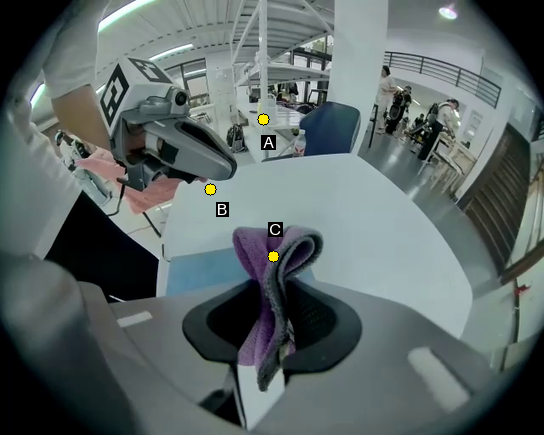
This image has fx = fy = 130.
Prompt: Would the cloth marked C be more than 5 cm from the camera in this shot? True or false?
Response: true

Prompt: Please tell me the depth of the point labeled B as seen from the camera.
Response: Depth: 29.1 cm.

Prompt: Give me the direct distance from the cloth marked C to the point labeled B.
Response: My estimate is 26.5 cm.

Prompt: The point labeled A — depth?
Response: That's 75.2 cm.

